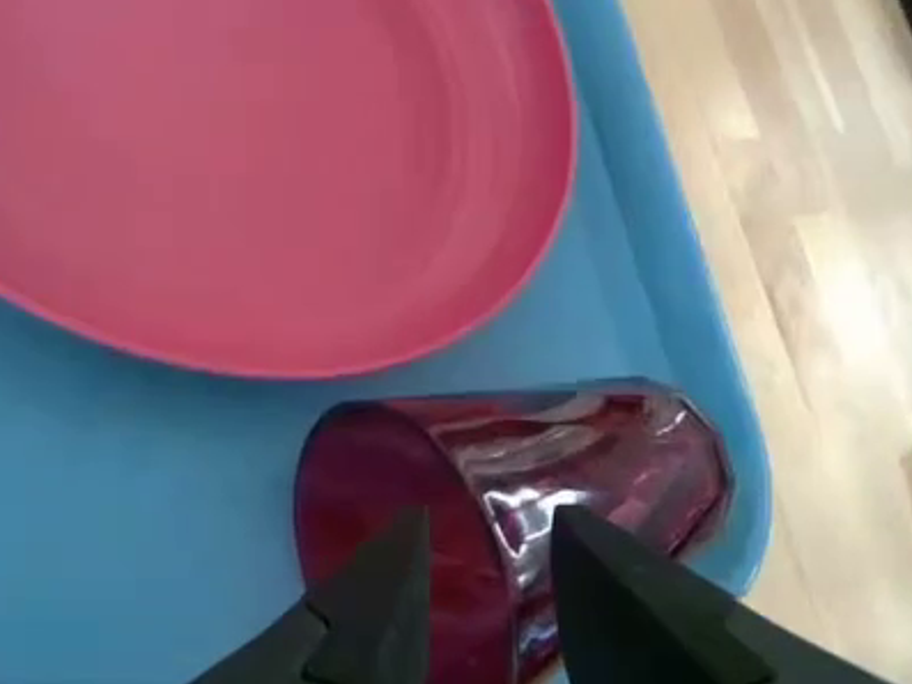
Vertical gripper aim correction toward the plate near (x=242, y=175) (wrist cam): Up.
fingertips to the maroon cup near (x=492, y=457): 7.4cm.
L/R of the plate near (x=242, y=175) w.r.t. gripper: Left.
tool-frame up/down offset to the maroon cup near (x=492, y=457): 2.1cm down.
